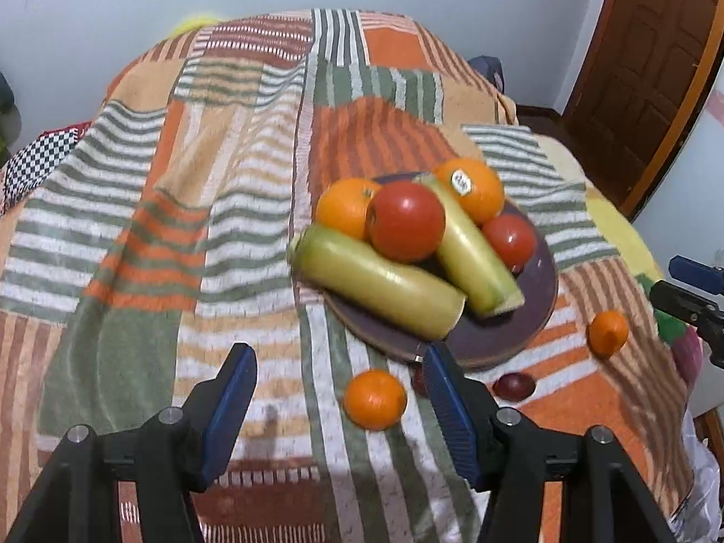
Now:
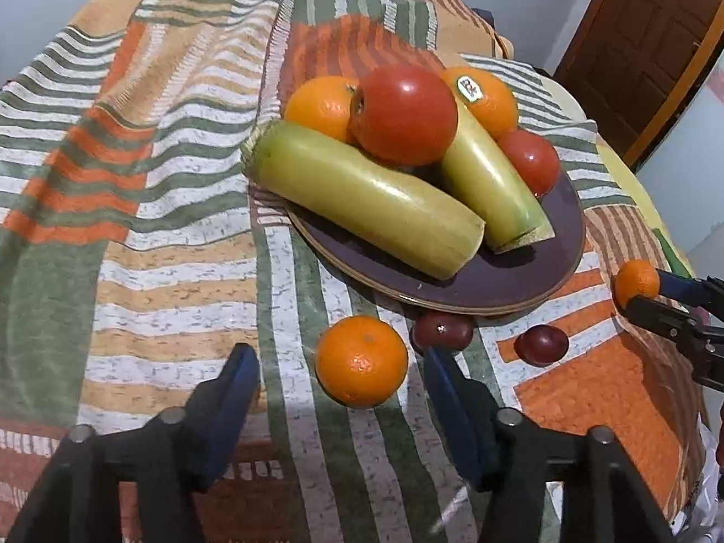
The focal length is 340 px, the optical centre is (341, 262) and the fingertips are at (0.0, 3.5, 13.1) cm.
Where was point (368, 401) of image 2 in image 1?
[379, 426]
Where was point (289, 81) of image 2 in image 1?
[317, 173]
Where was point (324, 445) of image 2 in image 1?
[349, 457]
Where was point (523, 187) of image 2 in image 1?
[500, 265]
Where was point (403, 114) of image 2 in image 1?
[403, 225]
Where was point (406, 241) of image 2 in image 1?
[407, 315]
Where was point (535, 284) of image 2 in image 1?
[510, 340]
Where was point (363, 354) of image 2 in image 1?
[375, 394]
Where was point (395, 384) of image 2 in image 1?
[397, 414]
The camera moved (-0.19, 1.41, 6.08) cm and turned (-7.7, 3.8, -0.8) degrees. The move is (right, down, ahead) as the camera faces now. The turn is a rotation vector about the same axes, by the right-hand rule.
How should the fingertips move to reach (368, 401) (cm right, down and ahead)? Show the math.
Same point in image 1: (379, 426)
Lens distortion: too large to triangulate
Depth by eye ≈ 11.3 cm
Right of the camera ≈ 1.0 cm
Down from the camera ≈ 4.9 cm
Offset = (right, down, depth) − fingertips = (1.0, 4.9, 11.3) − (0.0, 3.5, 13.1) = (1.0, 1.4, -1.8) cm
Is that point where the fingertips would close? yes
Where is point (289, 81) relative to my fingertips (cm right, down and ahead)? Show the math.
Same point in image 1: (317, 173)
Lens distortion: too large to triangulate
Depth by eye ≈ 22.1 cm
Right of the camera ≈ -3.8 cm
Down from the camera ≈ -13.2 cm
Offset = (right, down, depth) − fingertips = (-3.8, -13.2, 22.1) − (0.0, 3.5, 13.1) = (-3.8, -16.7, 9.0) cm
Is that point where the fingertips would close? no
